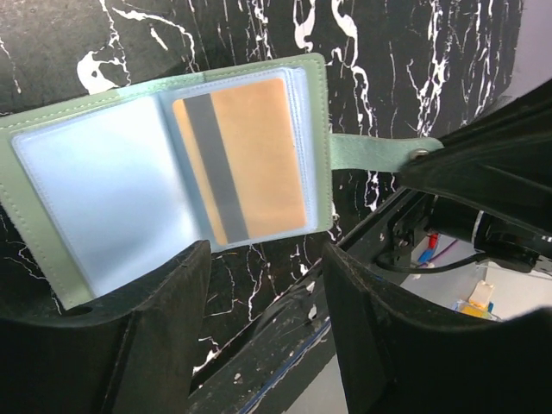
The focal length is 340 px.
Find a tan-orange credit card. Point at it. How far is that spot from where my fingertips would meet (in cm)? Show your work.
Where the fingertips would meet: pixel (265, 251), depth ≈ 14.9 cm
Tan-orange credit card: pixel (236, 129), depth ≈ 16.8 cm
Forward = object depth − fingertip depth = 16.8 − 14.9 = 1.9 cm
Right of the fingertips ≈ -1.5 cm
Down from the fingertips ≈ -5.8 cm
Distance = √(forward² + right² + down²) = √(1.9² + (-1.5)² + (-5.8)²) = 6.3 cm
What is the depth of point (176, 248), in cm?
18.3
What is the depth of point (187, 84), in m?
0.160
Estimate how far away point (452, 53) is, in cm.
36.1
